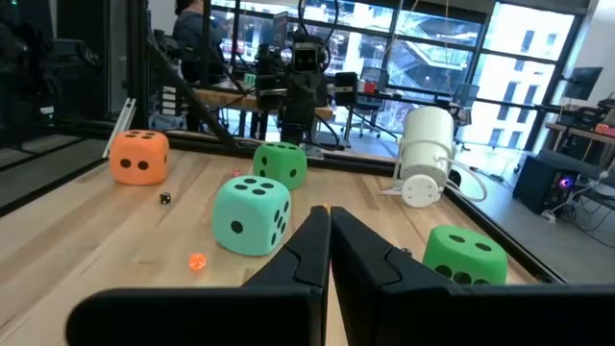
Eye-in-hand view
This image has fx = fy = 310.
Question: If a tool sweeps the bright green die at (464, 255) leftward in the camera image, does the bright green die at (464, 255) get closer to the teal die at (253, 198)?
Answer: yes

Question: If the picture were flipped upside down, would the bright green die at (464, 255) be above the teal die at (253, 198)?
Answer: yes

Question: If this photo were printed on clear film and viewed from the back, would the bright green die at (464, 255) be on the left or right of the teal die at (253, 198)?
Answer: left

